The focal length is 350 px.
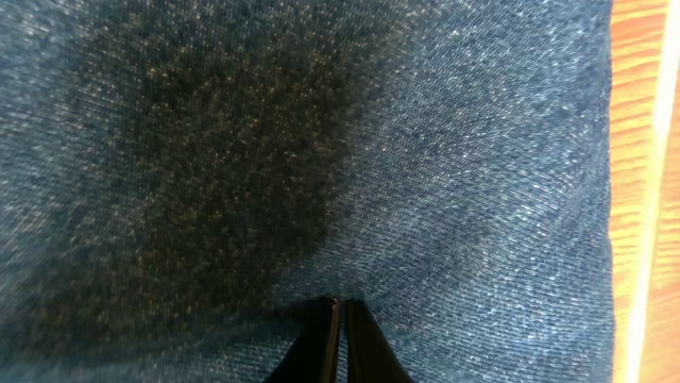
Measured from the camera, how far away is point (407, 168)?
0.097m

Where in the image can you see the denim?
(318, 149)

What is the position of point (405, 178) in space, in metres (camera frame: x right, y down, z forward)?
(0.018, -0.004, 0.097)

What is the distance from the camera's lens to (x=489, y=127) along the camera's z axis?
0.098m

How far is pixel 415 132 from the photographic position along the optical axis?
0.317ft

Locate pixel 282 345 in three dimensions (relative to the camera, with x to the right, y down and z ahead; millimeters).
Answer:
(-17, 44, 99)

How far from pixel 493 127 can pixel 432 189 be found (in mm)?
25

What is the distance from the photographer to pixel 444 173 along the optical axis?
0.321 feet

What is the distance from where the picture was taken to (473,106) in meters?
0.097

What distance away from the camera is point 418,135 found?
3.81 inches

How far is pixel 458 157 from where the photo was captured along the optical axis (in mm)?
98

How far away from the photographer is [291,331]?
0.098m

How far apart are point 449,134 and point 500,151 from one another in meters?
0.016
